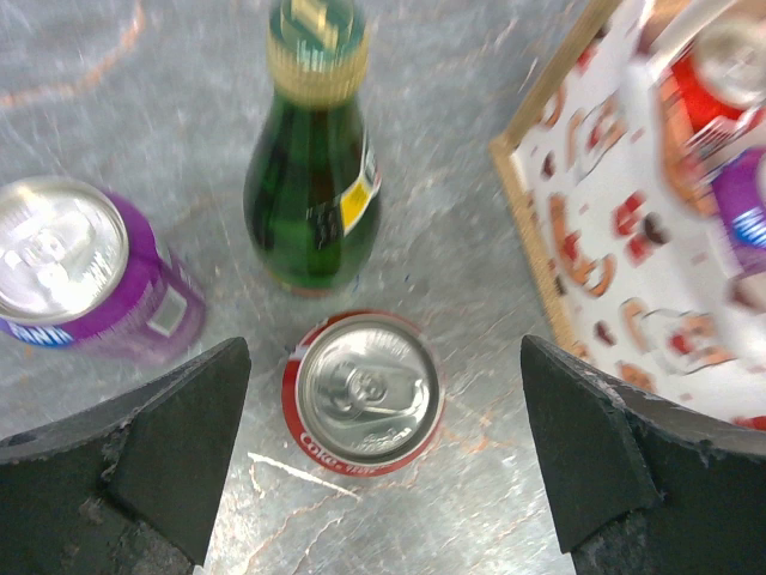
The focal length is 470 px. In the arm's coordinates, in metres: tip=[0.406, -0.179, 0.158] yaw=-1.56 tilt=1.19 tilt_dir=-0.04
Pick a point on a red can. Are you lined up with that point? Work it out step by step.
Red can: at (363, 395)
Spot straight below the gripper: (373, 359)
Gap right in the picture ≈ -0.003 m
Gap up in the picture ≈ -0.013 m
Picture right, in the arm's axes = (cos(yaw), sin(yaw)) = (cos(-1.56), sin(-1.56)) = (0.011, -1.000)
Picture up, in the arm's axes = (-sin(yaw), cos(yaw)) = (1.000, 0.011)
Move = gap right · picture right + gap up · picture up = -0.003 · (0.011, -1.000) + (-0.013) · (1.000, 0.011) = (-0.013, 0.003) m
Goal = tip + move = (0.406, -0.179) + (-0.013, 0.003) = (0.393, -0.176) m
Length of the move = √((-0.013)² + 0.003²) = 0.013 m
Lined up (within 0.02 m)? 0.013 < 0.02, so yes
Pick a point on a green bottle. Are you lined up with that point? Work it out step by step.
Green bottle: at (312, 185)
Spot straight below the gripper: (373, 359)
Gap right in the picture ≈ -0.024 m
Gap up in the picture ≈ 0.059 m
Picture right, in the arm's axes = (cos(yaw), sin(yaw)) = (cos(-1.56), sin(-1.56)) = (0.011, -1.000)
Picture up, in the arm's axes = (-sin(yaw), cos(yaw)) = (1.000, 0.011)
Move = gap right · picture right + gap up · picture up = -0.024 · (0.011, -1.000) + 0.059 · (1.000, 0.011) = (0.059, 0.025) m
Goal = tip + move = (0.406, -0.179) + (0.059, 0.025) = (0.465, -0.154) m
Length of the move = √(0.059² + 0.025²) = 0.064 m
Lined up (within 0.02 m)? 0.064 ≥ 0.02, so no
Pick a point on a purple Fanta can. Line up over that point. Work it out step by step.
Purple Fanta can: at (91, 284)
Spot straight below the gripper: (373, 359)
Gap right in the picture ≈ -0.102 m
Gap up in the picture ≈ 0.025 m
Picture right, in the arm's axes = (cos(yaw), sin(yaw)) = (cos(-1.56), sin(-1.56)) = (0.011, -1.000)
Picture up, in the arm's axes = (-sin(yaw), cos(yaw)) = (1.000, 0.011)
Move = gap right · picture right + gap up · picture up = -0.102 · (0.011, -1.000) + 0.025 · (1.000, 0.011) = (0.024, 0.102) m
Goal = tip + move = (0.406, -0.179) + (0.024, 0.102) = (0.430, -0.077) m
Length of the move = √(0.024² + 0.102²) = 0.105 m
Lined up before the move (within 0.02 m)? 0.105 ≥ 0.02, so no
